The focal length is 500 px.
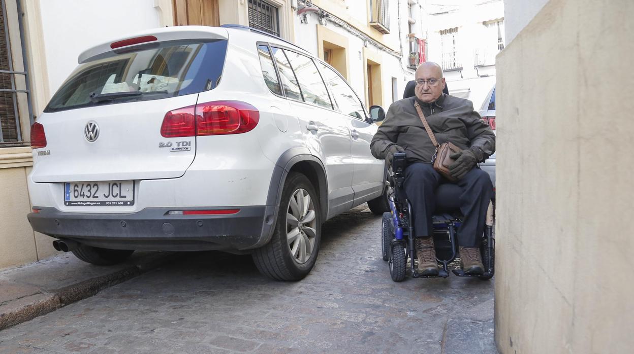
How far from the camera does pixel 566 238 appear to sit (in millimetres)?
1275

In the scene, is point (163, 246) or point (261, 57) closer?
point (163, 246)

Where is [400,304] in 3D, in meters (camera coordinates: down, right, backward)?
(0.78, 0.51, -3.07)

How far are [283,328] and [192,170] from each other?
996 mm

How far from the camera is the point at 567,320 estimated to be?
128 centimetres

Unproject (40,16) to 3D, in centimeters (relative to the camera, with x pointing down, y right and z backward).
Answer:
(-140, -241, -436)

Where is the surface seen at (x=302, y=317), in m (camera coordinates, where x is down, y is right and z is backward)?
(0.81, -0.09, -2.88)

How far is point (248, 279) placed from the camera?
3.67 m

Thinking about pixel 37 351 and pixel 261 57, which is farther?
pixel 261 57

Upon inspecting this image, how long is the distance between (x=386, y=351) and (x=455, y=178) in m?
1.33

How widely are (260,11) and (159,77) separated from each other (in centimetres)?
577

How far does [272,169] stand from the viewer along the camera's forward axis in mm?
3023

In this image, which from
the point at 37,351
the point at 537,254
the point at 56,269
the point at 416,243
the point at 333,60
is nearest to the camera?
the point at 537,254

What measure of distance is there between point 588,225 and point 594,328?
9.0 inches

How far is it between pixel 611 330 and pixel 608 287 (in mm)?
90

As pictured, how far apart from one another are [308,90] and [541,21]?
266 cm

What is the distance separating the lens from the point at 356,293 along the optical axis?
10.8ft

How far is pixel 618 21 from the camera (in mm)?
1008

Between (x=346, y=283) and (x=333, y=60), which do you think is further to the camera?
(x=333, y=60)

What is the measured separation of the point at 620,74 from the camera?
3.32ft

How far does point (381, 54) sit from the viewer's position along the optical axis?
14547mm

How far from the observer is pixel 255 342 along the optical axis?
254 cm

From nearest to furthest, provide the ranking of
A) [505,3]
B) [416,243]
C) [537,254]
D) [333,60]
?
[537,254], [505,3], [416,243], [333,60]
